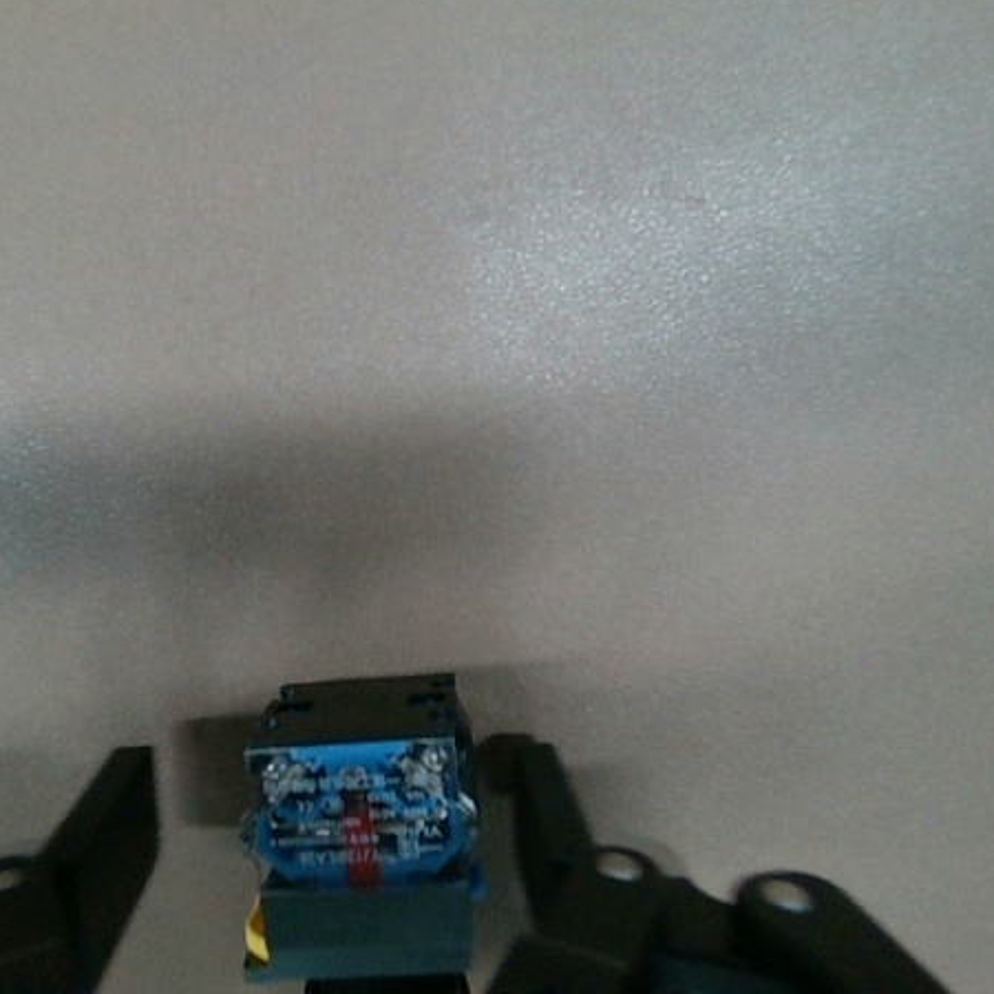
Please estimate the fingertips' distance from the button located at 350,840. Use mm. 32 mm
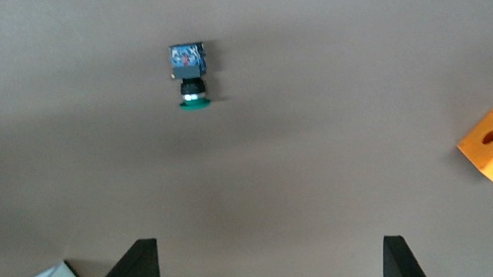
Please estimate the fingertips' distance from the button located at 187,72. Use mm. 321 mm
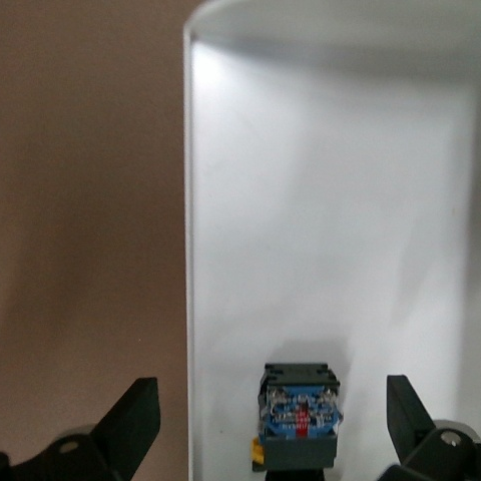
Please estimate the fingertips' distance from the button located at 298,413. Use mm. 32 mm
